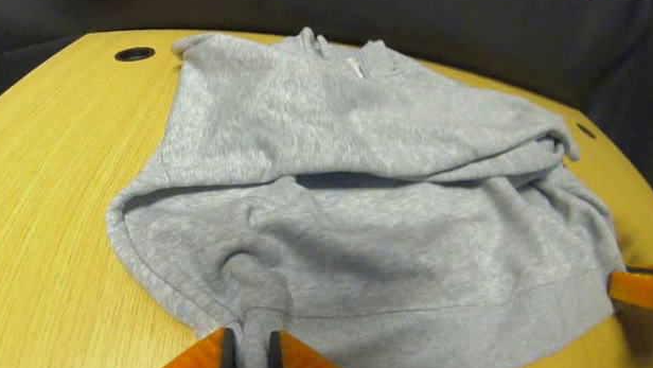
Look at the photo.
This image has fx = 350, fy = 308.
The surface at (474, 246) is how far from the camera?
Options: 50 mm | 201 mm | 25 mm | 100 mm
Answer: 201 mm
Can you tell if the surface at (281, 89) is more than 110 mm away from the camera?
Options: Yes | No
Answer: Yes
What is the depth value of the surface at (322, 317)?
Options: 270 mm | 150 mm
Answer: 150 mm
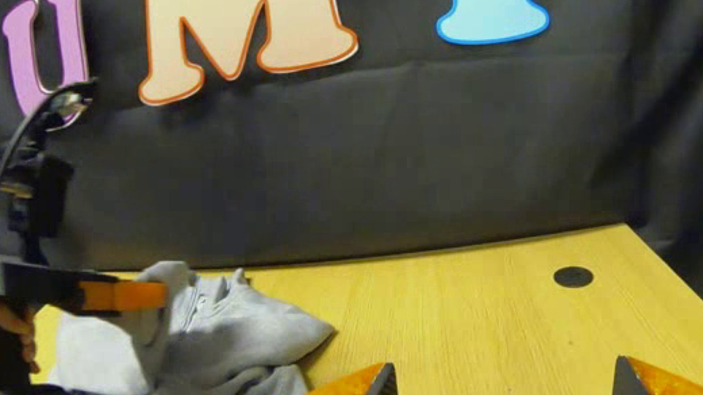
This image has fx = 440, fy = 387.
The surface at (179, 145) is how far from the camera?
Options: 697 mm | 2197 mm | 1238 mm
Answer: 697 mm
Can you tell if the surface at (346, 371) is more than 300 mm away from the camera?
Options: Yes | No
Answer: Yes
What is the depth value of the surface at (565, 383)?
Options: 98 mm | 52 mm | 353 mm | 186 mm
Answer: 353 mm
